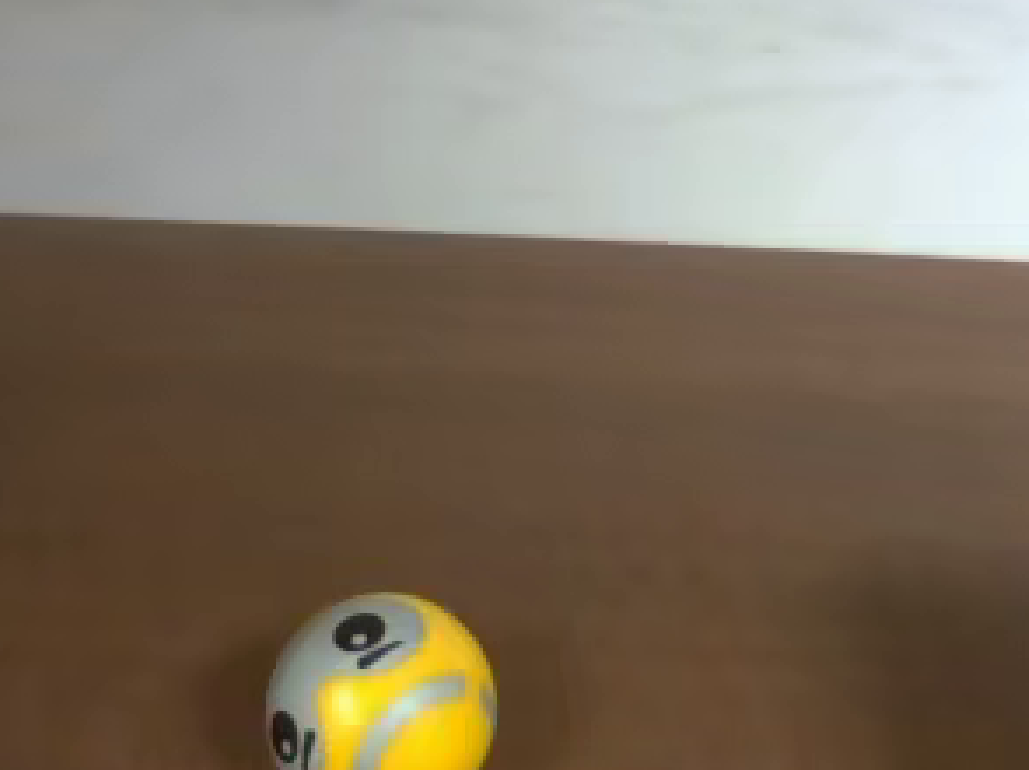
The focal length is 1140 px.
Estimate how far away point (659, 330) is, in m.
0.54
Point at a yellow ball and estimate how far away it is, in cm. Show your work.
Location: (383, 687)
Endpoints: (267, 708), (495, 708)
Size in pixels = 495 - 267 = 228 px
Real size: about 5.7 cm
Depth = focal length * real size / size in pixels = 1140 * 5.7 / 228 = 28.5 cm
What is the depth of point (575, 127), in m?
0.59
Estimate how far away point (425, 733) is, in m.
0.28
